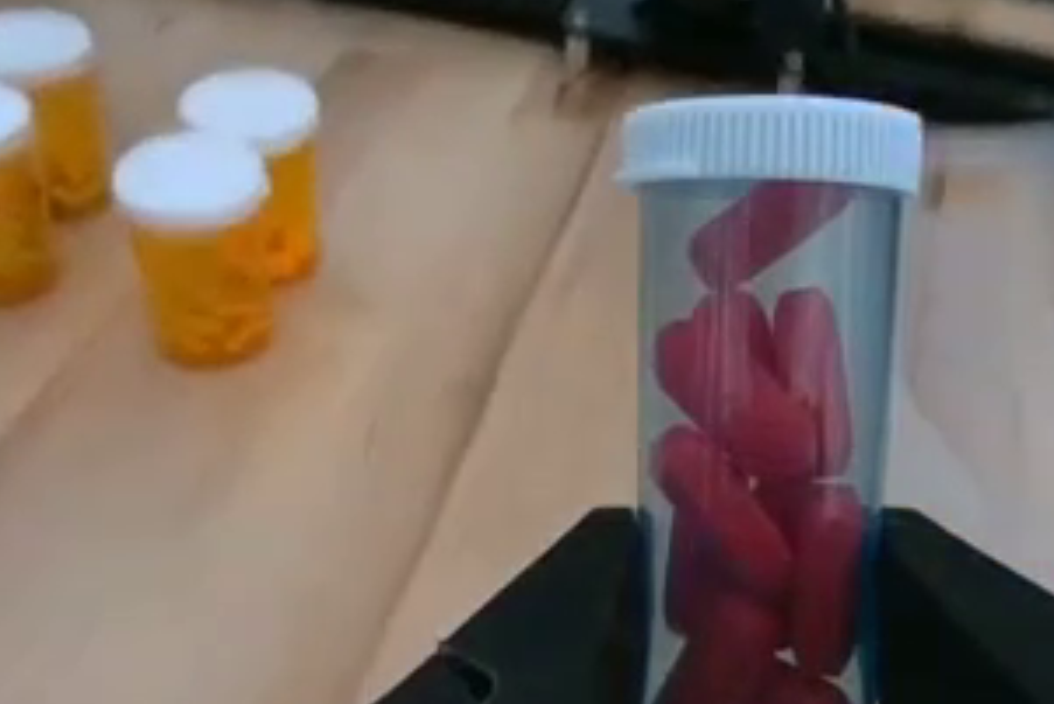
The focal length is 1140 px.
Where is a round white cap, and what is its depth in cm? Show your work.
Pixel: (187, 176)
Edges: (113, 182), (267, 182)
Size in the image = 267 - 113 = 154 px
Actual size ~ 4.5 cm
Distance from the camera = focal length * actual size / size in the image = 1140 * 4.5 / 154 = 33.3 cm
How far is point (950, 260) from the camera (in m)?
0.482
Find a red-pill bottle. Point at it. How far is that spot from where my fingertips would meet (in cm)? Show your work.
Where the fingertips would meet: at (767, 551), depth ~ 10.9 cm
Red-pill bottle: at (779, 176), depth ~ 9.4 cm
Forward = object depth - fingertip depth = 9.4 - 10.9 = -1.5 cm
Right of the fingertips ~ 0.0 cm
Down from the fingertips ~ -3.3 cm
Total distance = sqrt(forward**2 + right**2 + down**2) = sqrt((-1.5)**2 + 0.0**2 + (-3.3)**2) = 3.6 cm
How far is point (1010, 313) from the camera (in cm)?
46.0
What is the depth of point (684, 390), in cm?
9.9
